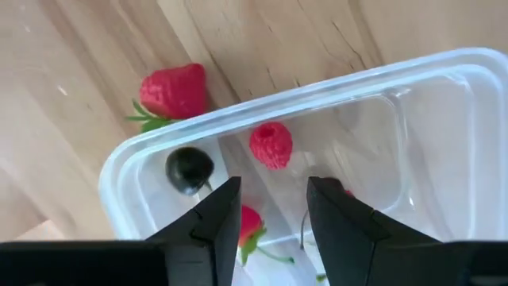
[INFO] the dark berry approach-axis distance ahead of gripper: 2 centimetres
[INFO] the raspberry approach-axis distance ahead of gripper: 2 centimetres
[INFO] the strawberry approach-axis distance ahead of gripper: 3 centimetres
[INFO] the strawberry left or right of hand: left
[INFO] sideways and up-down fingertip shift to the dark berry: left by 4 centimetres, then up by 0 centimetres
